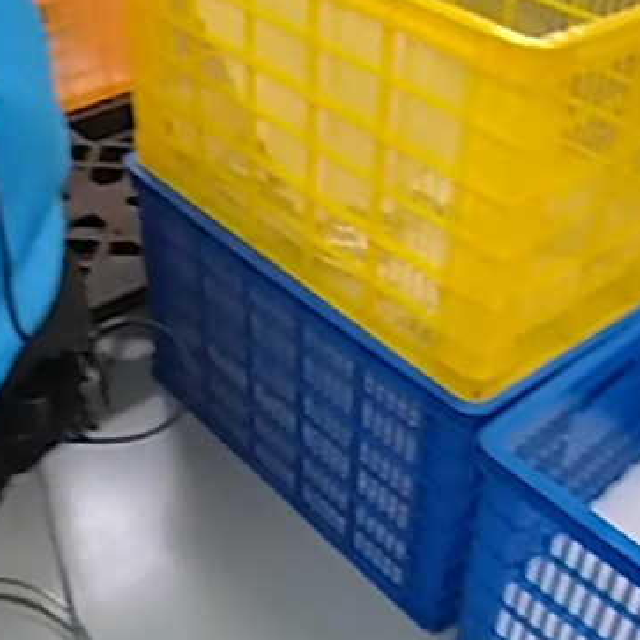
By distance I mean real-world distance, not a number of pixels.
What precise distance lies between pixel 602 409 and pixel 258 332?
0.468 m

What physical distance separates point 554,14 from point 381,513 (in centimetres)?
69.6

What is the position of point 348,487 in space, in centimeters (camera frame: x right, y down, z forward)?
(3.7, 21.9, 130.8)

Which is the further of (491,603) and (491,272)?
(491,603)

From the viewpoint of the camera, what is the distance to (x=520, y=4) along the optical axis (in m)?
1.355

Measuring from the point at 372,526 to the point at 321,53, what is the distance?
0.611 meters

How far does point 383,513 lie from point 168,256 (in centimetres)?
48.8

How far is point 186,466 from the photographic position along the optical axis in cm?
151.5

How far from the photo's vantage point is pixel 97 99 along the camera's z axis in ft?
6.949

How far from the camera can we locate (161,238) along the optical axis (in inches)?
57.20

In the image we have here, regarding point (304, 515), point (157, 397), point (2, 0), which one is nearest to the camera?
point (2, 0)

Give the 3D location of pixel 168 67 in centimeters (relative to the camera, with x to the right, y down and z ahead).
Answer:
(-19.0, -31.7, 125.6)

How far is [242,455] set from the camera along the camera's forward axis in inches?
58.86

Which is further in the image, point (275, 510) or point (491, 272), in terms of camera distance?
point (275, 510)

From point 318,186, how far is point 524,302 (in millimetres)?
259

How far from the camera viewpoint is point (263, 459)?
1.457 m

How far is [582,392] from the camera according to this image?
1.151m

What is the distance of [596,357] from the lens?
3.773 ft

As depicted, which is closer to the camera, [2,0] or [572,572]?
[2,0]

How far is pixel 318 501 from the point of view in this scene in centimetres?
138.9

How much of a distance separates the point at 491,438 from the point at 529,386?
9.3 centimetres

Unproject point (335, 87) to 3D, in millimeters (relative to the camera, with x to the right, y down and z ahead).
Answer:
(16, -238, 1020)

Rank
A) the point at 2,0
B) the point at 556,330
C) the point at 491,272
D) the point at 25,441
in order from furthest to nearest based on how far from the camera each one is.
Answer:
the point at 556,330, the point at 491,272, the point at 25,441, the point at 2,0
